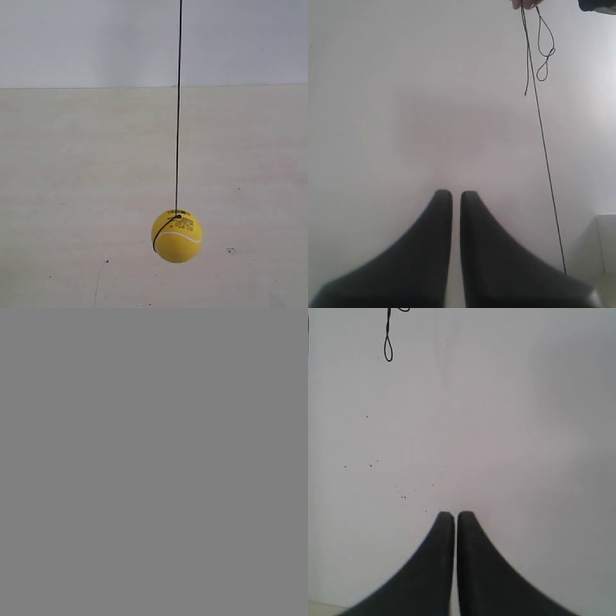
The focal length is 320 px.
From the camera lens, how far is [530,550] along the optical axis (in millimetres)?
605

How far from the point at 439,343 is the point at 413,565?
0.588m

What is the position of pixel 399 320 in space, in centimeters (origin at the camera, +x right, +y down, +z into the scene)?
(-12.5, -28.5, 63.0)

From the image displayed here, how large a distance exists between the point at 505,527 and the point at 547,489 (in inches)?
4.26

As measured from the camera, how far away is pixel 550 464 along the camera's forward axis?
22.65 inches

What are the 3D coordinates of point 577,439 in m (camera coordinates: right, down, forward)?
(0.203, -0.040, 0.557)

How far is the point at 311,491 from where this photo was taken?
0.744m

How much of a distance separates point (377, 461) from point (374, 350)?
234mm

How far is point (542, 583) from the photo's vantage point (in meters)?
0.607

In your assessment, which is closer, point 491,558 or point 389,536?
point 491,558

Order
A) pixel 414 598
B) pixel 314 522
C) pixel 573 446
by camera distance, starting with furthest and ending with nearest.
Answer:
pixel 314 522 → pixel 573 446 → pixel 414 598

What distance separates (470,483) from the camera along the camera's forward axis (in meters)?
0.626

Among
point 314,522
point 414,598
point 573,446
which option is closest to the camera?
point 414,598

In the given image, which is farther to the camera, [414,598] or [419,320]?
[419,320]

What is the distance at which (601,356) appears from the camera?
0.531 meters

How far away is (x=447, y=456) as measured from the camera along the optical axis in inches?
24.92

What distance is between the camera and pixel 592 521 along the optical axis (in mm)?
567

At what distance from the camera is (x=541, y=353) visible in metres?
0.558

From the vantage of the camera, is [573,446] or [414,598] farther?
[573,446]

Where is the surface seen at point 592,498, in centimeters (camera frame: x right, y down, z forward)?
(22.7, 6.3, 56.2)

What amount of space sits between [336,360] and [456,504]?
0.408 m

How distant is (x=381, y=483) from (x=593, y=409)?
445 millimetres

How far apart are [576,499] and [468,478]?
201 millimetres
